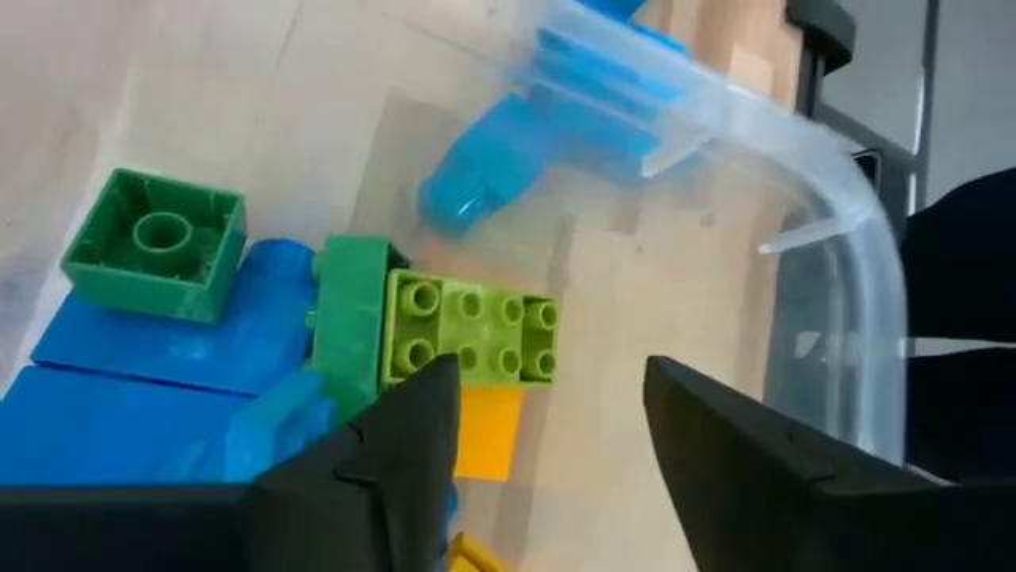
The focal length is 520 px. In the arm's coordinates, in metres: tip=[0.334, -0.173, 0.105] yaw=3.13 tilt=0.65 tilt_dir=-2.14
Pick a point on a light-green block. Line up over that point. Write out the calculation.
Light-green block: at (469, 331)
Going straight down, the gripper lands at: (476, 384)
Error right in the picture ≈ -0.003 m
Error up in the picture ≈ 0.016 m
Picture right, in the arm's axes = (cos(yaw), sin(yaw)) = (cos(3.13), sin(3.13)) = (-1.000, 0.012)
Picture up, in the arm's axes = (-sin(yaw), cos(yaw)) = (-0.012, -1.000)
Move = error right × picture right + error up × picture up = -0.003 × (-1.000, 0.012) + 0.016 × (-0.012, -1.000) = (0.003, -0.016) m
Target = tip + move = (0.334, -0.173) + (0.003, -0.016) = (0.337, -0.189) m
Distance to move = √(0.003² + (-0.016)²) = 0.016 m
Lined up already (within 0.02 m)? 0.016 < 0.02, so yes
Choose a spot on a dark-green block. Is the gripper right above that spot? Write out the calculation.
Dark-green block: at (156, 240)
Going straight down, the gripper lands at: (476, 384)
Error right in the picture ≈ -0.090 m
Error up in the picture ≈ 0.037 m
Picture right, in the arm's axes = (cos(yaw), sin(yaw)) = (cos(3.13), sin(3.13)) = (-1.000, 0.012)
Picture up, in the arm's axes = (-sin(yaw), cos(yaw)) = (-0.012, -1.000)
Move = error right × picture right + error up × picture up = -0.090 × (-1.000, 0.012) + 0.037 × (-0.012, -1.000) = (0.090, -0.038) m
Target = tip + move = (0.334, -0.173) + (0.090, -0.038) = (0.424, -0.211) m
Distance to move = √(0.090² + (-0.038)²) = 0.098 m
Lined up (within 0.02 m)? 0.098 ≥ 0.02, so no
